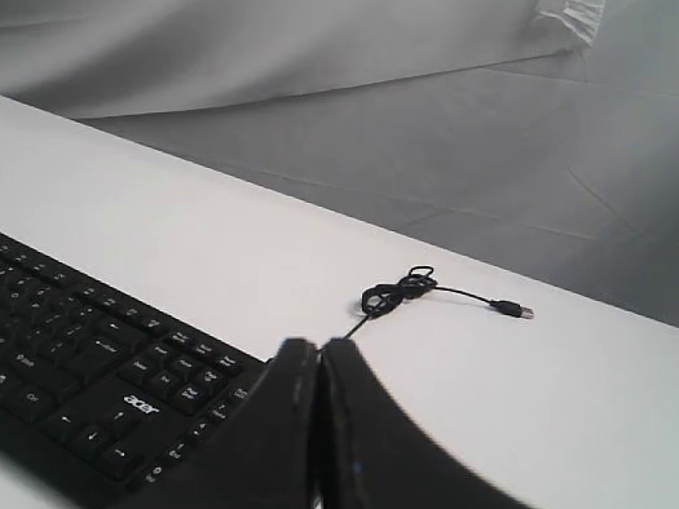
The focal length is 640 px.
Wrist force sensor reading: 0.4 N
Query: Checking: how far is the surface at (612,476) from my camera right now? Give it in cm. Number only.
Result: 44
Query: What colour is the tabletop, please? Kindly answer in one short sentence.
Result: The tabletop is white.
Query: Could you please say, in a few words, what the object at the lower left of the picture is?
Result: A computer keyboard
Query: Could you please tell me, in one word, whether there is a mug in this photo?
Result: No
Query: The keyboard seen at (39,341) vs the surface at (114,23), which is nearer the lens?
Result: keyboard seen at (39,341)
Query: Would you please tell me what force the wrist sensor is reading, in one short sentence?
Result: The wrist force sensor reads 0.4 N.
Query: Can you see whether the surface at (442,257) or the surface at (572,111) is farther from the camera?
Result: surface at (572,111)
